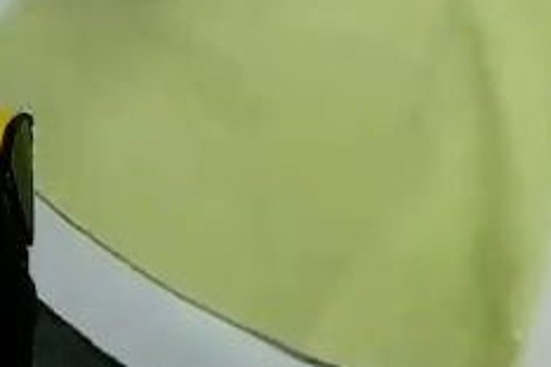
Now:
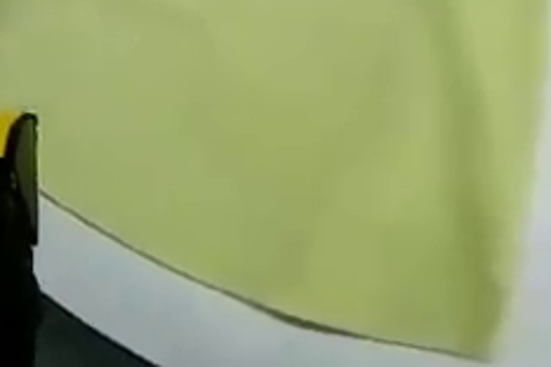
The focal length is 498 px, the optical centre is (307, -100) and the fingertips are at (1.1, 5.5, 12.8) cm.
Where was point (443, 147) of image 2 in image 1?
[471, 196]
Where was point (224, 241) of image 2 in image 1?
[249, 280]
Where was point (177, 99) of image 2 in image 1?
[207, 135]
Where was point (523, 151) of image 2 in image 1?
out of view
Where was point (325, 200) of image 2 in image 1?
[350, 244]
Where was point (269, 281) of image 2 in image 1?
[290, 320]
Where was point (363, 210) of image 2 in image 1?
[387, 255]
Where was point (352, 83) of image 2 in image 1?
[385, 131]
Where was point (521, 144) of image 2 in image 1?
[549, 197]
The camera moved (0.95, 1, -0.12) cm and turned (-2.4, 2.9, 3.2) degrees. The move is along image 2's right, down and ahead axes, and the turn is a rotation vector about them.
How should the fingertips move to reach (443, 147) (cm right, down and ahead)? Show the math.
Match in image 1: (471, 196)
Lens distortion: too large to triangulate
Depth by eye ≈ 16.7 cm
Right of the camera ≈ 5.2 cm
Down from the camera ≈ 9.4 cm
From the fingertips = (right, down, depth) - fingertips = (5.2, 9.4, 16.7) - (1.1, 5.5, 12.8) = (4.1, 3.9, 3.9) cm
If I closed now, would that point be between the fingertips? no
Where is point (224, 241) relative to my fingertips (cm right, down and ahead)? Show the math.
Match in image 1: (249, 280)
Lens distortion: too large to triangulate
Depth by eye ≈ 15.7 cm
Right of the camera ≈ -3.2 cm
Down from the camera ≈ 13.1 cm
From the fingertips = (right, down, depth) - fingertips = (-3.2, 13.1, 15.7) - (1.1, 5.5, 12.8) = (-4.3, 7.6, 2.9) cm
If I closed now, would that point be between the fingertips? no
